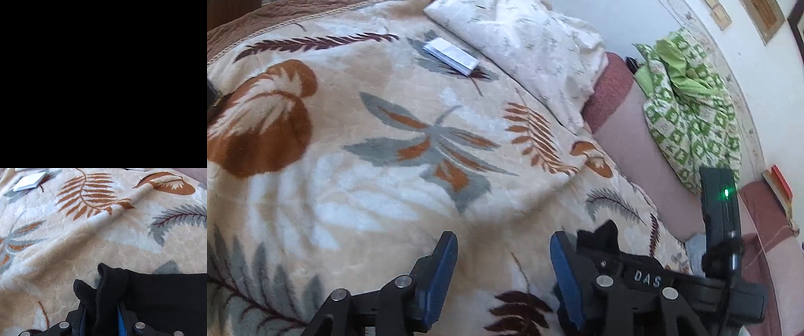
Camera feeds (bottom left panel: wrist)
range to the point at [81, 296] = 3.9 inches
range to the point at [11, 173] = 11.1 inches
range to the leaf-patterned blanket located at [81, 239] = 6.0 inches
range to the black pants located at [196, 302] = 4.2 inches
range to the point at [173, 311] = 4.2 inches
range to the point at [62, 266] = 5.7 inches
